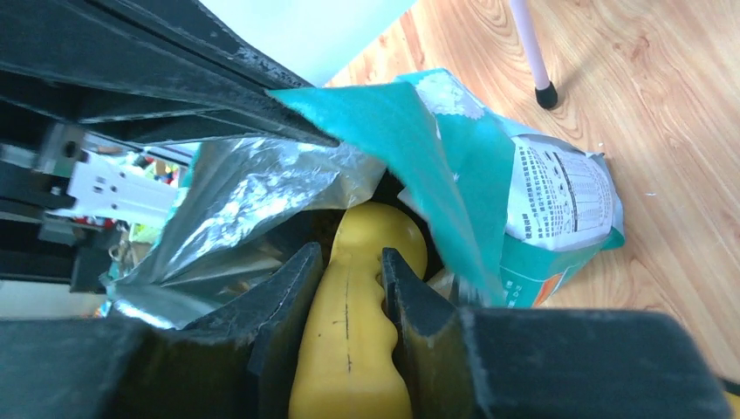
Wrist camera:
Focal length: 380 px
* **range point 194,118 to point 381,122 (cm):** 7.3
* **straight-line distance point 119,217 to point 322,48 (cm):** 44.6
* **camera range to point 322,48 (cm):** 67.3
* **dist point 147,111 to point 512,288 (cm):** 19.0
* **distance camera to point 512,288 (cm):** 20.7
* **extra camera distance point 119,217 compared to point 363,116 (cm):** 29.4
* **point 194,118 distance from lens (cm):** 13.5
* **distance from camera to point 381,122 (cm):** 10.6
